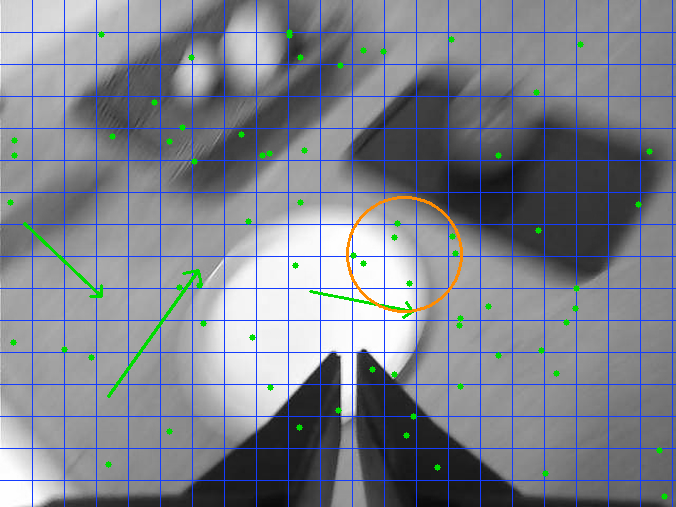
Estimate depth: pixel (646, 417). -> ~12.5 inches
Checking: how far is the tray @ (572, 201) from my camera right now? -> ~16.7 inches
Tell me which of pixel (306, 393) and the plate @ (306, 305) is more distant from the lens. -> The plate @ (306, 305)
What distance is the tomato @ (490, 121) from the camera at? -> ~15.9 inches
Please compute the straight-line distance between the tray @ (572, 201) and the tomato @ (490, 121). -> ~4.1 inches
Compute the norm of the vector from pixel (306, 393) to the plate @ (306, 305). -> ~11.9 inches
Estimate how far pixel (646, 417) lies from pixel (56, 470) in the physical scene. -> ~16.4 inches
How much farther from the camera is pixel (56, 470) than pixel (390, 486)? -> ~10.8 inches
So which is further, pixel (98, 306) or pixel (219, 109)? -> Pixel (219, 109)
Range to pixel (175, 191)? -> ~19.8 inches
